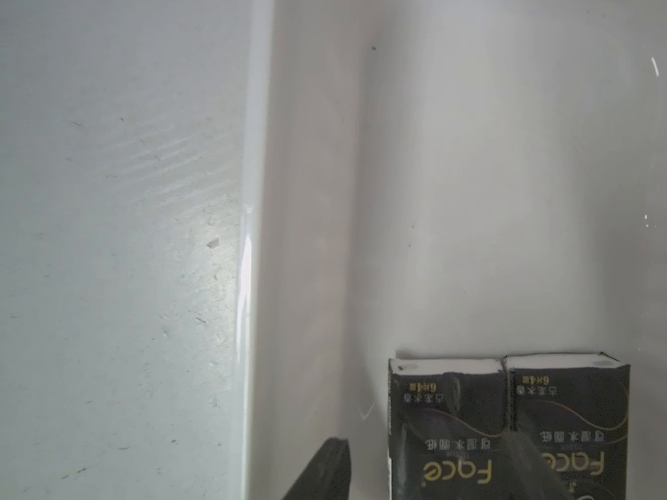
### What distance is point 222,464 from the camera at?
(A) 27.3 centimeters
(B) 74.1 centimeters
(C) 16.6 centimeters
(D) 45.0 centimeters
C

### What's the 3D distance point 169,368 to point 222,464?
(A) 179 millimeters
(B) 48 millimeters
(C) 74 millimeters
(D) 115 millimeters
B

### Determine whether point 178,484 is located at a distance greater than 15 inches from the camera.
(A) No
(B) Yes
A

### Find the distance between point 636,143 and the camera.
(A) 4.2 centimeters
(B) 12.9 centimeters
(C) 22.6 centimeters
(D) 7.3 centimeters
B

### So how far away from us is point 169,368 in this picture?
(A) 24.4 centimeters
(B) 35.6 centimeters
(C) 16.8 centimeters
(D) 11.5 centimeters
C

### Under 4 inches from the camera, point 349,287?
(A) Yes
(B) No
B

